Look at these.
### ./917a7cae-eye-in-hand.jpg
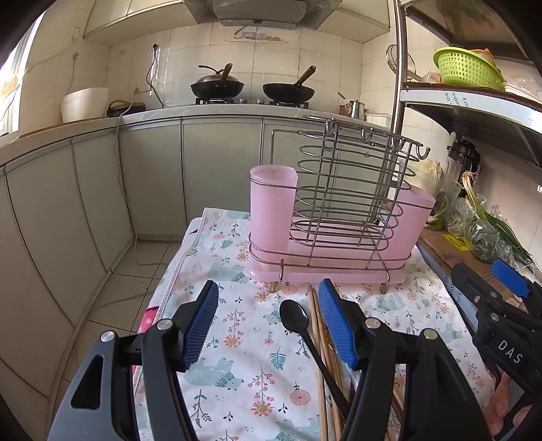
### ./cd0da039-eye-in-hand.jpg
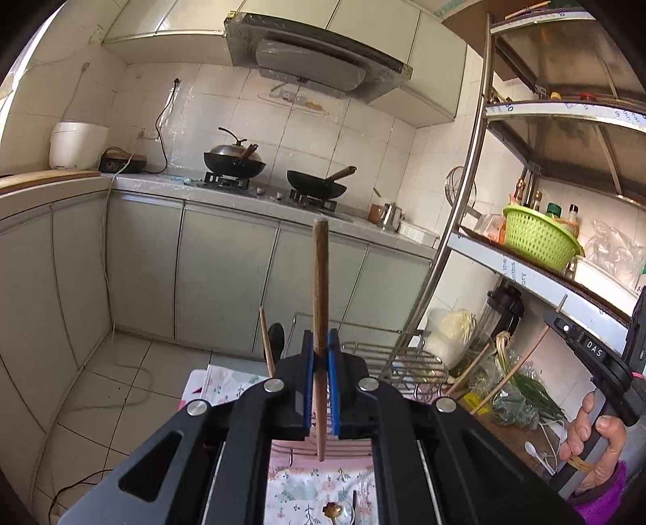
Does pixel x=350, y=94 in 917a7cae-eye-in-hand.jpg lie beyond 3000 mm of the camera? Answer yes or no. No.
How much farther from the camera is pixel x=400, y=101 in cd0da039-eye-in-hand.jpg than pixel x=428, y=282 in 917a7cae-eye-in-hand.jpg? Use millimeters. 791
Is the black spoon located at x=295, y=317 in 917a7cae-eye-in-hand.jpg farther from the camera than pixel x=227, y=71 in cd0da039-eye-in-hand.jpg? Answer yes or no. No.
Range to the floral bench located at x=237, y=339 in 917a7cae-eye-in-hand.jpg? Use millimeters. 228
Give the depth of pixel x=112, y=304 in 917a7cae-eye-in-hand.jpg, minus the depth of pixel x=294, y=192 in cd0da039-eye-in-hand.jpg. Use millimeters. -490
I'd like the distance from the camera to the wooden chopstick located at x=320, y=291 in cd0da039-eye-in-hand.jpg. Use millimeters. 100
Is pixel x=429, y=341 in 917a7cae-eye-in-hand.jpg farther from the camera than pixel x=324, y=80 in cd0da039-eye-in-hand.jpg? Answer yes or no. No.
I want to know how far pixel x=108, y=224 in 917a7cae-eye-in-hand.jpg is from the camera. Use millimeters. 818
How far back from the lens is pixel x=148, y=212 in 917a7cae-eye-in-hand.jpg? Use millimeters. 1035
